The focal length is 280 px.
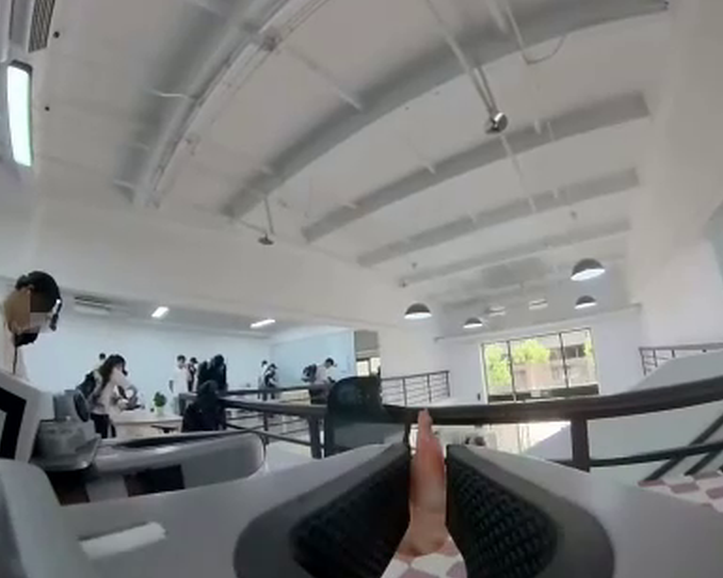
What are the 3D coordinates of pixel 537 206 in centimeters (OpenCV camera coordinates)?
(266.4, -134.1, 378.4)

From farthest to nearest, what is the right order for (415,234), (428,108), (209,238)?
(415,234) → (209,238) → (428,108)

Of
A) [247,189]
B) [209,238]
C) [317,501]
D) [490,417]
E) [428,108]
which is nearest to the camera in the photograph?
[317,501]

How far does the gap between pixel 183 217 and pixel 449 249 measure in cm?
443.2

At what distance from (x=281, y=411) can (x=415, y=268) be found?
4775 mm

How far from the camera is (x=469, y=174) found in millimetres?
3477

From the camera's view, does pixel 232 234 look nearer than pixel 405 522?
No

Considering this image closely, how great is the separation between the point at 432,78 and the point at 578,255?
4.610 metres

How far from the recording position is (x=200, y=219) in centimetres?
399.1

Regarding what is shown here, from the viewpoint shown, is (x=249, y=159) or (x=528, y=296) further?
(x=528, y=296)

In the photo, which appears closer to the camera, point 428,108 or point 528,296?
point 428,108

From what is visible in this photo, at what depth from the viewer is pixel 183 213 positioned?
12.612 ft

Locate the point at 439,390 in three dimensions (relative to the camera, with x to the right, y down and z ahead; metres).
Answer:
(1.693, 2.299, 5.986)

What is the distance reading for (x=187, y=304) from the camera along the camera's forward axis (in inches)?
158.99

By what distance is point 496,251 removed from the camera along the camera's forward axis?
5.253m

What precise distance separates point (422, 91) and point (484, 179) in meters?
1.780

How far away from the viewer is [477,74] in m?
1.986

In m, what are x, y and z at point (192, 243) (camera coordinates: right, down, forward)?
(-2.564, -0.684, 4.204)

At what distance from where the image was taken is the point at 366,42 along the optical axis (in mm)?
1980

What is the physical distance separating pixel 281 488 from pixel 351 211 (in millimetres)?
4574

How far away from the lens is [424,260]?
5.771 metres

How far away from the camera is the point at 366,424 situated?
114.1cm

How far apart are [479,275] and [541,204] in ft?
7.782
